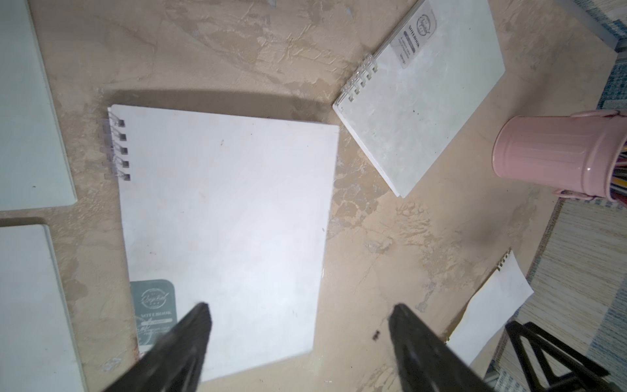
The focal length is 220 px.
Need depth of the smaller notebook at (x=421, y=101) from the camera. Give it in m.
Close to 0.256 meters.
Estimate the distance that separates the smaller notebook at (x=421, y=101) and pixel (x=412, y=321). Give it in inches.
My estimate is 9.6 inches.
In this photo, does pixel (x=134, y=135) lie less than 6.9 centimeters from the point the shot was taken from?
Nope
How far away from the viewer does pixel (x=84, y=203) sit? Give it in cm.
Approximately 17.2 centimeters.
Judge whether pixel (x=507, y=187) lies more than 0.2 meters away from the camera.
Yep
